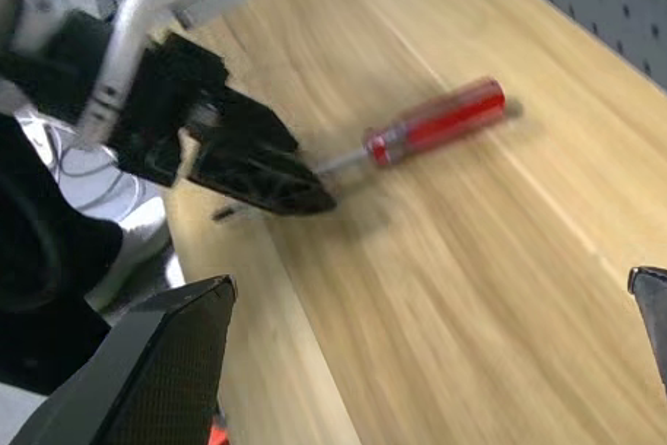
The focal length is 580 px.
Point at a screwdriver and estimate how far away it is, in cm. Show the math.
Pixel: (473, 105)
Edge pixels: (401, 115), (417, 152)
Span in pixels = √((417 - 401)² + (152 - 115)²) = 40 px
Actual span ≈ 2.4 cm
Depth = focal length × actual span / span in pixels = 580 × 2.4 / 40 = 34.8 cm
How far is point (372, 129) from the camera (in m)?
0.361
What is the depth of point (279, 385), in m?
0.268
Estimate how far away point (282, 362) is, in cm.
27.5
